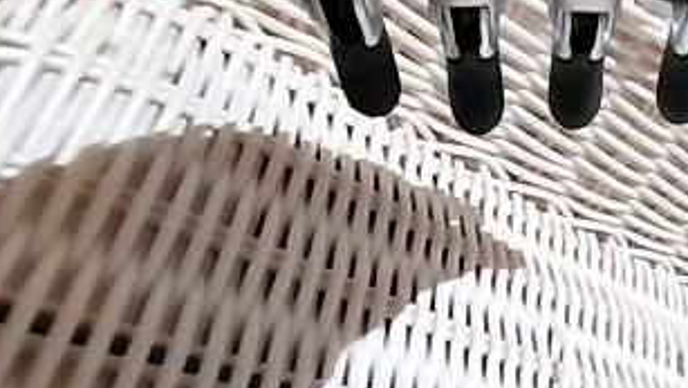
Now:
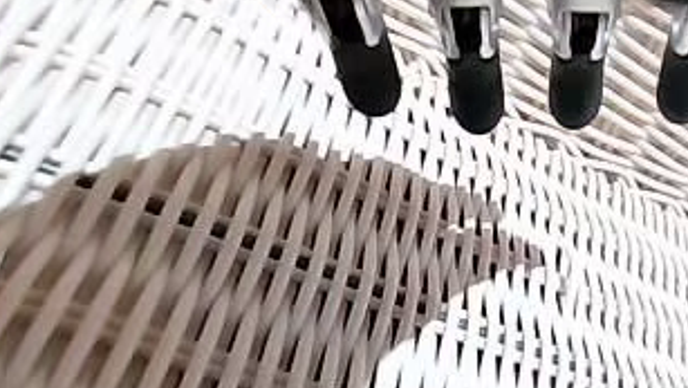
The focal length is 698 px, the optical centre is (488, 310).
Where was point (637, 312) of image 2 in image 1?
out of view
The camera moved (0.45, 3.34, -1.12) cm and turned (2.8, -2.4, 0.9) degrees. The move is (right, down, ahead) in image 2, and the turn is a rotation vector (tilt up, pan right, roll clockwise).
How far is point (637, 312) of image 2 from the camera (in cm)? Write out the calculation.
Match in image 1: out of view, so can't triangulate
Estimated depth ≈ 21.9 cm
